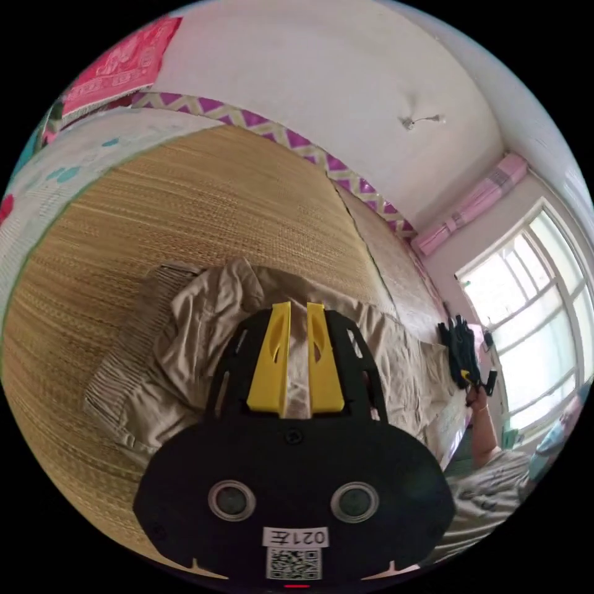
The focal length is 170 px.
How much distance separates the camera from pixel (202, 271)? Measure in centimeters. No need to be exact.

30

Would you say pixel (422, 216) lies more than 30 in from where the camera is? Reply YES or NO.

YES.

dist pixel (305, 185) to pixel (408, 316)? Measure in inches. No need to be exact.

36

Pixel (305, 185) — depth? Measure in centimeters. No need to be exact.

87

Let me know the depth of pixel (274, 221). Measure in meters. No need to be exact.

0.52

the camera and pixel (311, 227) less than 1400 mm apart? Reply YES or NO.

YES.

